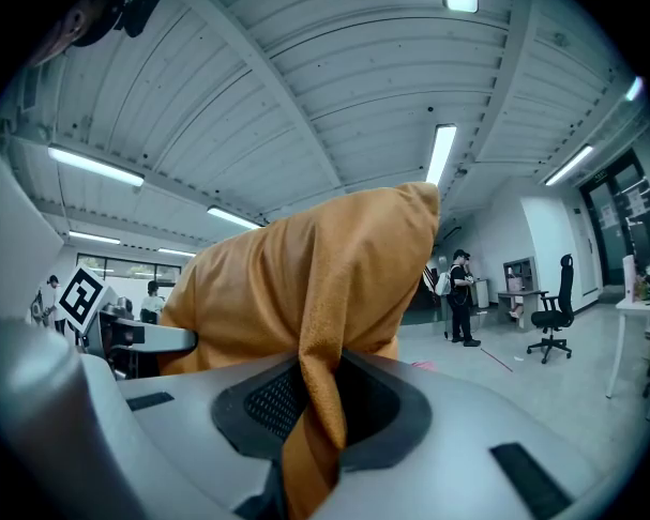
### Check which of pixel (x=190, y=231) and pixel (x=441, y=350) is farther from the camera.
pixel (x=190, y=231)

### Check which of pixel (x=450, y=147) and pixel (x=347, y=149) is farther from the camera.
pixel (x=347, y=149)

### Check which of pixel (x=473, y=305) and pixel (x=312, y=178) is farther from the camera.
pixel (x=473, y=305)

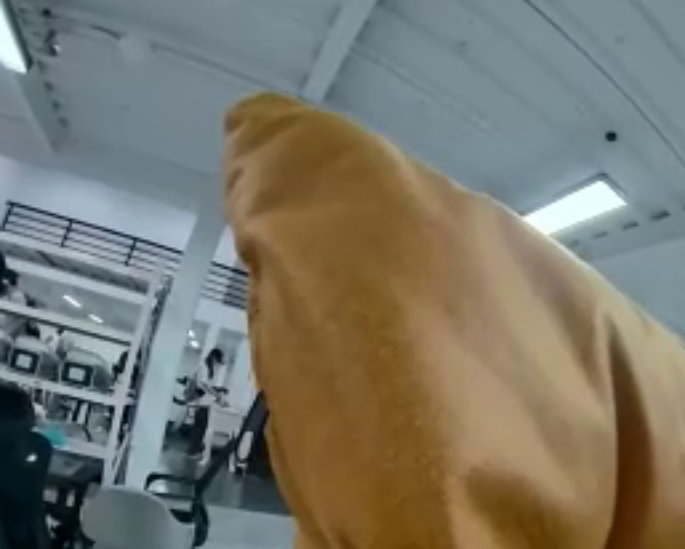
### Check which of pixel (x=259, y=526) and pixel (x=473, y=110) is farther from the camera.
pixel (x=259, y=526)

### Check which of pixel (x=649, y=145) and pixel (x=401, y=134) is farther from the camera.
pixel (x=401, y=134)

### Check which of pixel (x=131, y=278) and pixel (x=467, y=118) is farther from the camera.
pixel (x=131, y=278)

